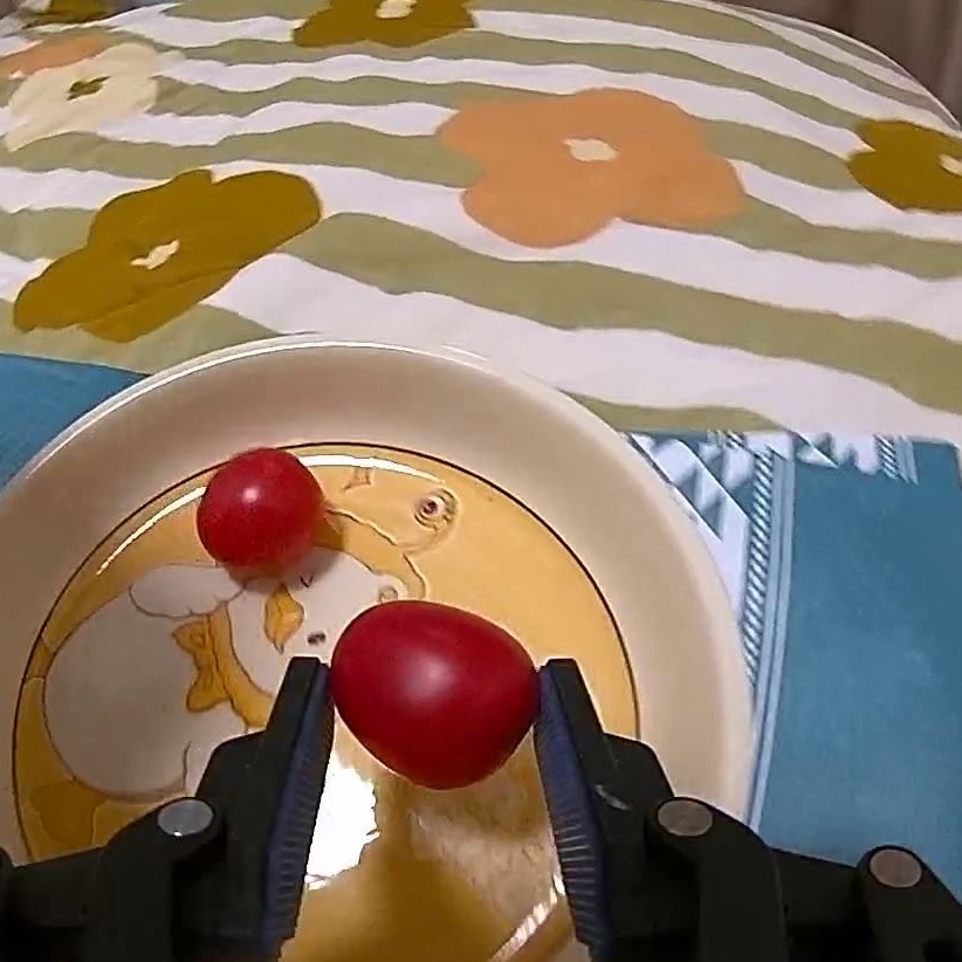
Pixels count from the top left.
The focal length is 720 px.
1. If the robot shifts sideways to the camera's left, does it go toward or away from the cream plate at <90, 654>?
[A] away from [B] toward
B
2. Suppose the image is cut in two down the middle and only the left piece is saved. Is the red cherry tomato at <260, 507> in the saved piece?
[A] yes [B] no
A
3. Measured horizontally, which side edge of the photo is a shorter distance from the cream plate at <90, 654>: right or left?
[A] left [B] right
A
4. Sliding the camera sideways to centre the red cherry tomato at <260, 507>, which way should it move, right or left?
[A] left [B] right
A
